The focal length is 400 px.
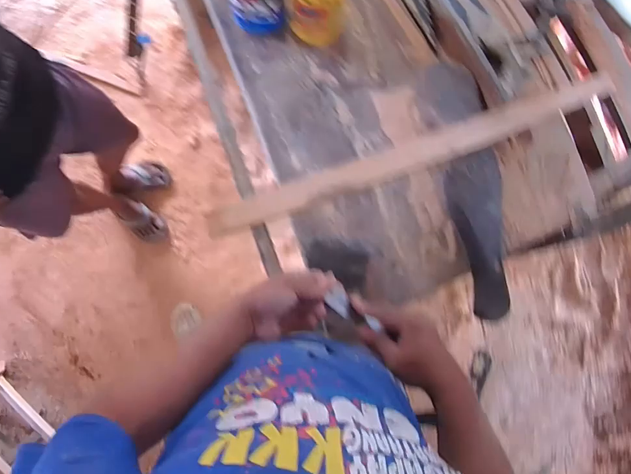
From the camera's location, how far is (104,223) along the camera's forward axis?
131.9 cm

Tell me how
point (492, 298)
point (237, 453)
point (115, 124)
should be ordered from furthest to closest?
point (115, 124) → point (492, 298) → point (237, 453)

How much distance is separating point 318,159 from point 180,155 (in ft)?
3.179

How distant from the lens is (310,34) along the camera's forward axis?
0.630 meters

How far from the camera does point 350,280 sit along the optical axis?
2.019 ft

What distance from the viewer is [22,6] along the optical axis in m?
1.414

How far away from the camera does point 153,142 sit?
1.419m

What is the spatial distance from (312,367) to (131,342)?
3.769 ft

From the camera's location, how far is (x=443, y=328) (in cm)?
147.8

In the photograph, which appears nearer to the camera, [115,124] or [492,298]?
[492,298]

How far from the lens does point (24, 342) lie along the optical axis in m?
1.252

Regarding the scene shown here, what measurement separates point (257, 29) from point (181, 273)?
3.091 feet

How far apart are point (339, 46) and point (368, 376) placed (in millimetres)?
559

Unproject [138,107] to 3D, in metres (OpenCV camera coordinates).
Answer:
(-0.701, -0.525, 1.432)

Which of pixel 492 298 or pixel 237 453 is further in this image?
pixel 492 298

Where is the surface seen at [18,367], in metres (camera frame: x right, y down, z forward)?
(-1.131, 0.567, 1.203)

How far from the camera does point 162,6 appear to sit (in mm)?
1375

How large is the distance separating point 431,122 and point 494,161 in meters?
0.123

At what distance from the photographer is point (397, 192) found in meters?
0.638

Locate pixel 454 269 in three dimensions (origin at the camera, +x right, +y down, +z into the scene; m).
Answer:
(0.233, 0.056, 0.630)

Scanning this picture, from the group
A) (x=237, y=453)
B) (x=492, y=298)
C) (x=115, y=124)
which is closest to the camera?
(x=237, y=453)

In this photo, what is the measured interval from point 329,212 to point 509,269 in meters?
1.237
